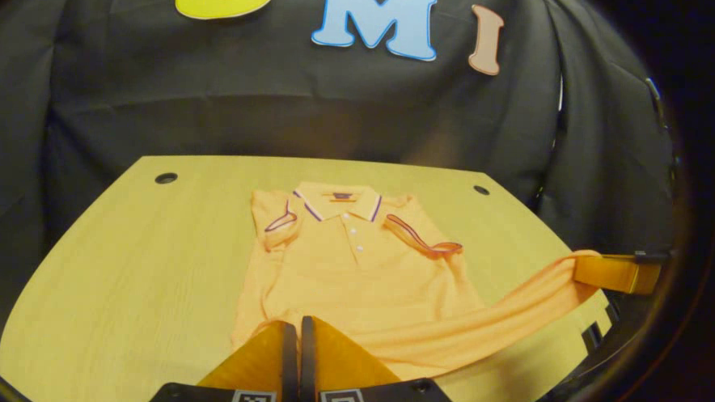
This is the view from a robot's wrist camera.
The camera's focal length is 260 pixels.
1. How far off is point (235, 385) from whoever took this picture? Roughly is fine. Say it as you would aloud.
Sixty-five millimetres
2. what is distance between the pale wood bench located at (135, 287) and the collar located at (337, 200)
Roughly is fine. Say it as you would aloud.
Four hundred fourteen millimetres
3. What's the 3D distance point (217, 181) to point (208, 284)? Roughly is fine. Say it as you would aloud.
Three hundred thirty-four millimetres
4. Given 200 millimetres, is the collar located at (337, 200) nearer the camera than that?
No
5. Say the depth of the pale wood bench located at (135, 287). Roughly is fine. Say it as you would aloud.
Two hundred thirty-two millimetres
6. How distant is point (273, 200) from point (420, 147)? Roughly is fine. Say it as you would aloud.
Five hundred fifty-five millimetres
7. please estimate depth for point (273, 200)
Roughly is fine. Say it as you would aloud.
Four hundred ninety-one millimetres
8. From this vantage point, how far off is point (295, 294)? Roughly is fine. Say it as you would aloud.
Three hundred ten millimetres
